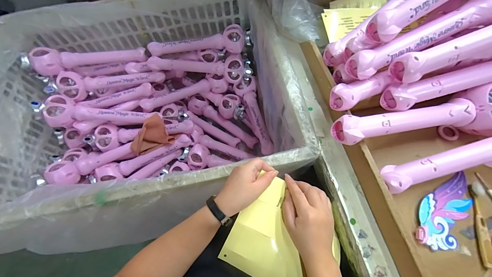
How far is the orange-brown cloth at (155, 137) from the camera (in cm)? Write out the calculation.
Endpoints: (131, 149), (165, 126)
Physical size ≈ 14.6 cm
Size in pixels = √((165 - 131)² + (149 - 126)²) = 41 px
Focal length ≈ 210 px
Depth = focal length · physical size / size in pixels = 210 · 14.6 / 41 = 74.8 cm
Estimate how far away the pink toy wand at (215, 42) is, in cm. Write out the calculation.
Endpoints: (147, 45), (244, 42)
Physical size ≈ 35.2 cm
Size in pixels = √((244 - 147)² + (45 - 42)²) = 97 px
Depth = focal length · physical size / size in pixels = 210 · 35.2 / 97 = 76.2 cm
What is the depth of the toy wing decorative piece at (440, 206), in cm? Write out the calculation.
Endpoints: (462, 171), (432, 250)
Physical size ≈ 14.9 cm
Size in pixels = √((462 - 432)² + (250 - 171)²) = 85 px
Depth = focal length · physical size / size in pixels = 210 · 14.9 / 85 = 36.8 cm
